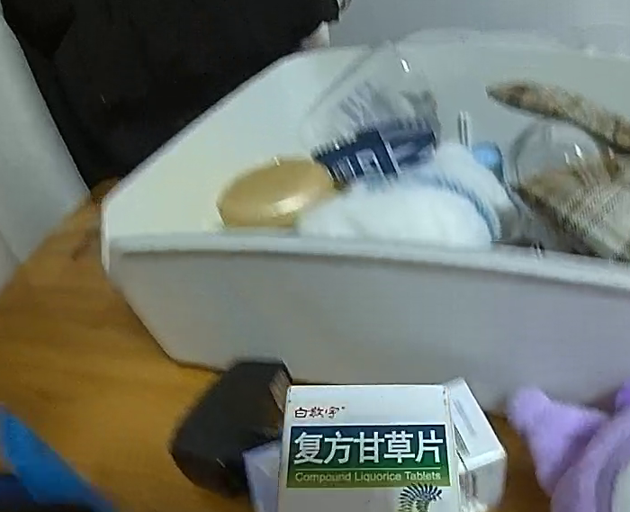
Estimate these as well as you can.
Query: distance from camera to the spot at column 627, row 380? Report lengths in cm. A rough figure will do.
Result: 16 cm
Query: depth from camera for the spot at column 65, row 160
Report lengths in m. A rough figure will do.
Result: 0.55 m
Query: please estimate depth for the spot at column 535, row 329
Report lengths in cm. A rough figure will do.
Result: 17 cm
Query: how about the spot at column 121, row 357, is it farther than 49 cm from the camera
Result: no
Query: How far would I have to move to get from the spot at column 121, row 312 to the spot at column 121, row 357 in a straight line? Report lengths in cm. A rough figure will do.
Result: 4 cm
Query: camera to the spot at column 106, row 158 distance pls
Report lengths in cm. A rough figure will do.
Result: 56 cm
